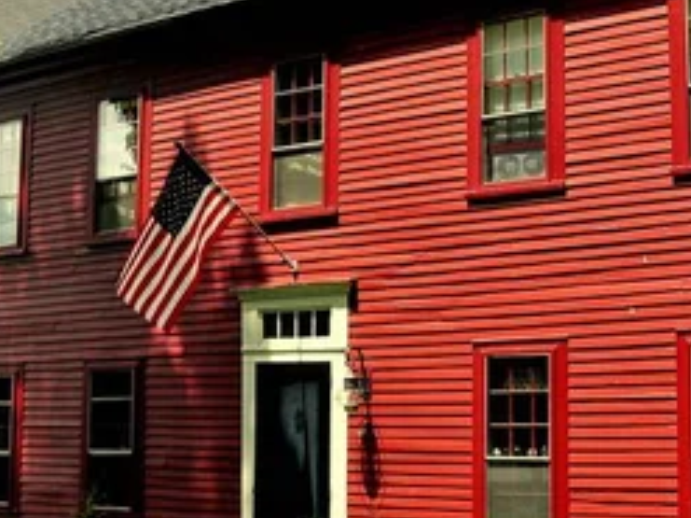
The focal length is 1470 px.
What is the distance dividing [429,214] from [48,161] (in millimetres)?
5887

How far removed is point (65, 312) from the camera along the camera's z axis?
56.7 ft

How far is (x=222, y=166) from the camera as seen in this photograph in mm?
15786

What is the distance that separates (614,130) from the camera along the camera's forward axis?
1269cm

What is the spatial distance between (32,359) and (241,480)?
12.5ft

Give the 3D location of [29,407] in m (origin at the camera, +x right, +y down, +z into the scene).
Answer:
(-3.77, 1.76, 17.56)

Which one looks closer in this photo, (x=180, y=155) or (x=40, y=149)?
(x=180, y=155)

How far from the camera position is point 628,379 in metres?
12.4

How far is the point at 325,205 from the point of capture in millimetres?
14755

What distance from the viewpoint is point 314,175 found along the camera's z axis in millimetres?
15052

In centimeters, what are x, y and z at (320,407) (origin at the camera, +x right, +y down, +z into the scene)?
(-25, 148, 1474)

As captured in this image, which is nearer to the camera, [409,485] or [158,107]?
[409,485]

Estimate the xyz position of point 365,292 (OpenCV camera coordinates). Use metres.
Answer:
(0.19, 0.33, 14.36)

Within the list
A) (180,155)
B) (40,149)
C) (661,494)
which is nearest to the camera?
(661,494)

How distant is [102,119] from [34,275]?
6.94 ft

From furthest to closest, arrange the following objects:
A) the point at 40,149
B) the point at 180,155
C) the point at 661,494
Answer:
the point at 40,149, the point at 180,155, the point at 661,494

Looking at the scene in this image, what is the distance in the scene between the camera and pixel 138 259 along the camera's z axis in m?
14.5

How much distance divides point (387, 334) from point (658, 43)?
3.80 metres

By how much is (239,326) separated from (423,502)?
2952 mm

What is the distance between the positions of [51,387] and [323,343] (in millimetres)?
4284

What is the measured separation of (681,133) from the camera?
12.3 metres

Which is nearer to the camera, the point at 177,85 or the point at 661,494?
the point at 661,494

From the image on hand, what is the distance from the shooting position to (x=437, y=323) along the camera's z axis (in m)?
13.7
